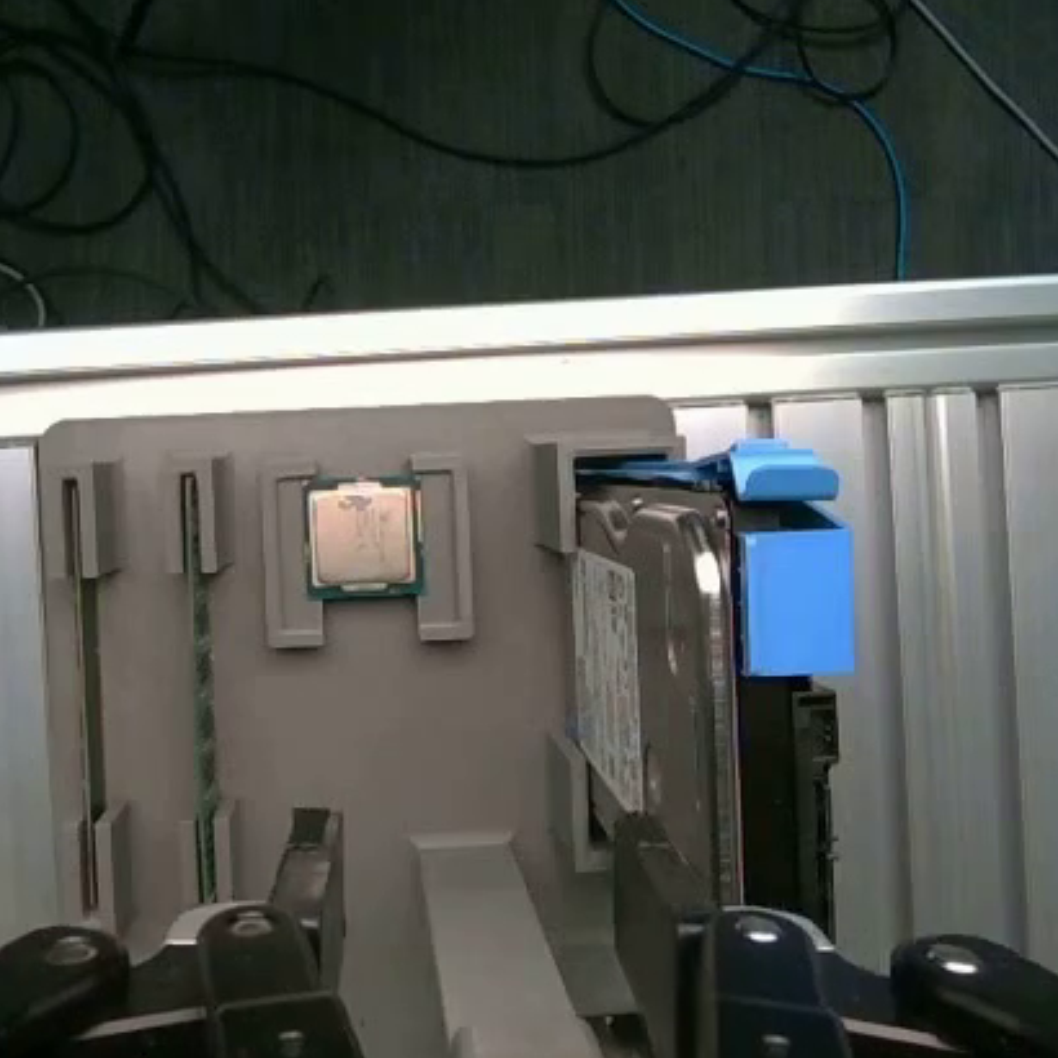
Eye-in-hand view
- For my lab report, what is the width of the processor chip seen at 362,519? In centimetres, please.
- 3 cm
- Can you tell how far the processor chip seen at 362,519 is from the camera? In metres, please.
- 0.32 m
